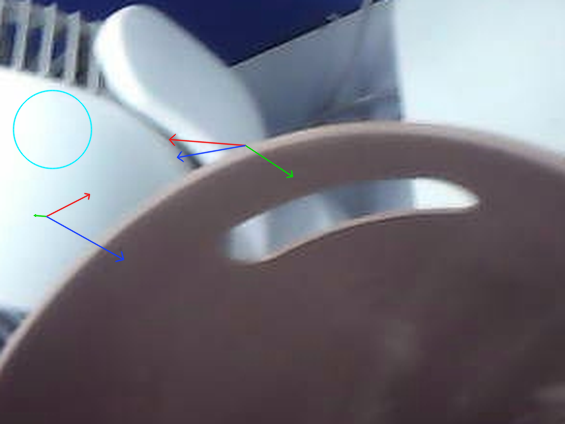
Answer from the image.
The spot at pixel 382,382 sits thirty centimetres from the camera.
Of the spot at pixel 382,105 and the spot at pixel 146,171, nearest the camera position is the spot at pixel 146,171.
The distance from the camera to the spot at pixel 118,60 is thirty-six centimetres.
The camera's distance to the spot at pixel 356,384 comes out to twenty-nine centimetres.
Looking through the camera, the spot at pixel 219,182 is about twenty centimetres away.
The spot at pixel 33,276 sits thirty-three centimetres from the camera.
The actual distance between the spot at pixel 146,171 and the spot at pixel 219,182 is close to eighteen centimetres.
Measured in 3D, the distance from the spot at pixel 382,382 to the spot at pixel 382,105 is twenty-six centimetres.
